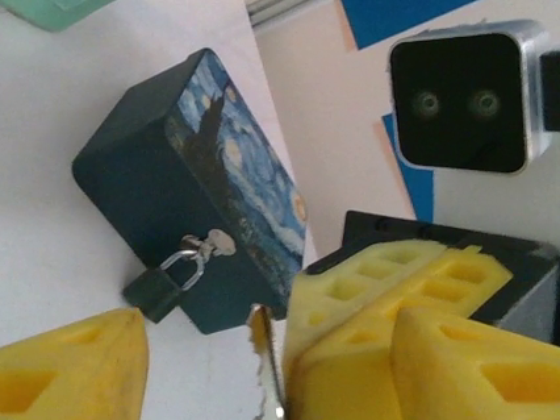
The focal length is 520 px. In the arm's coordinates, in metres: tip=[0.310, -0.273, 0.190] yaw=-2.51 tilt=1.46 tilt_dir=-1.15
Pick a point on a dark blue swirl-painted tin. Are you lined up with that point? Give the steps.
Dark blue swirl-painted tin: at (149, 174)
Going straight down, the gripper lands: left of the picture
Error right in the picture ~ 0.074 m
Error up in the picture ~ 0.174 m
Picture right, in the arm's axes = (cos(yaw), sin(yaw)) = (cos(-2.51), sin(-2.51)) = (-0.807, -0.590)
Picture up, in the arm's axes = (-sin(yaw), cos(yaw)) = (0.590, -0.807)
Move = error right * picture right + error up * picture up = 0.074 * (-0.807, -0.590) + 0.174 * (0.590, -0.807) = (0.043, -0.184) m
Target = tip + move = (0.310, -0.273) + (0.043, -0.184) = (0.353, -0.457) m
Length of the move = sqrt(0.043**2 + (-0.184)**2) = 0.189 m
Lined up (within 0.02 m)? 0.189 >= 0.02, so no
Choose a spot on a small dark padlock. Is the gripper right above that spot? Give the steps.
Small dark padlock: at (157, 287)
Going straight down, the gripper lands: left of the picture
Error right in the picture ~ 0.131 m
Error up in the picture ~ 0.140 m
Picture right, in the arm's axes = (cos(yaw), sin(yaw)) = (cos(-2.51), sin(-2.51)) = (-0.807, -0.590)
Picture up, in the arm's axes = (-sin(yaw), cos(yaw)) = (0.590, -0.807)
Move = error right * picture right + error up * picture up = 0.131 * (-0.807, -0.590) + 0.140 * (0.590, -0.807) = (-0.023, -0.190) m
Target = tip + move = (0.310, -0.273) + (-0.023, -0.190) = (0.287, -0.463) m
Length of the move = sqrt((-0.023)**2 + (-0.190)**2) = 0.191 m
Lined up (within 0.02 m)? 0.191 >= 0.02, so no
